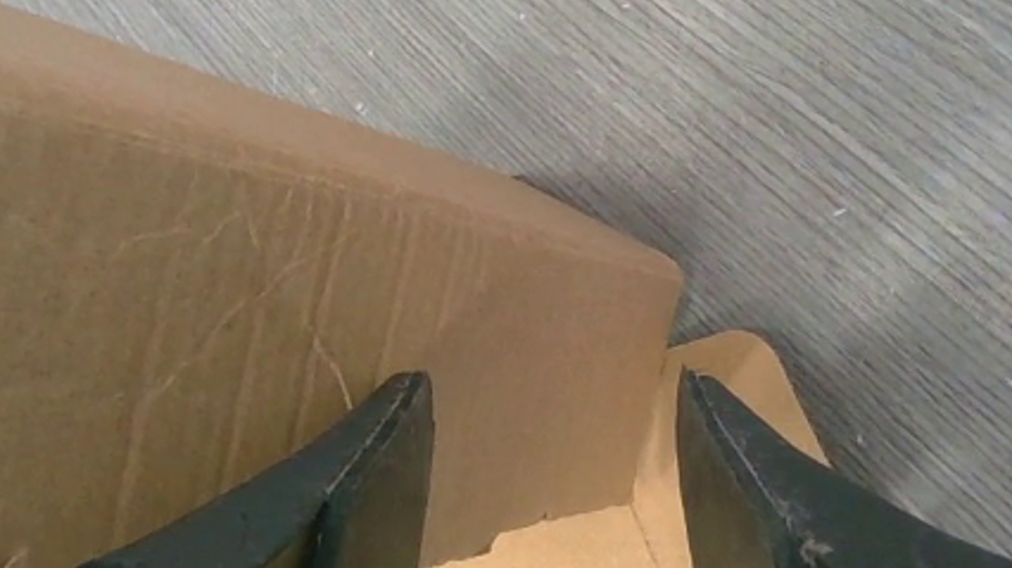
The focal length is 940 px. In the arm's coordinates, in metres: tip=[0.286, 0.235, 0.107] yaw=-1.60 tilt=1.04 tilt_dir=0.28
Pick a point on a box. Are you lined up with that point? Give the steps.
Box: at (110, 274)
Where the gripper would land, going straight down: (728, 375)
Error right in the image ≈ -0.017 m
Error up in the image ≈ 0.013 m
Image right, in the arm's axes = (cos(yaw), sin(yaw)) = (cos(-1.60), sin(-1.60)) = (-0.029, -1.000)
Image up, in the arm's axes = (-sin(yaw), cos(yaw)) = (1.000, -0.029)
Move = error right * image right + error up * image up = -0.017 * (-0.029, -1.000) + 0.013 * (1.000, -0.029) = (0.013, 0.017) m
New position = tip + move = (0.286, 0.235) + (0.013, 0.017) = (0.299, 0.252) m
Length of the move = sqrt(0.013^2 + 0.017^2) = 0.021 m
Lined up (within 0.02 m)? 0.021 >= 0.02, so no
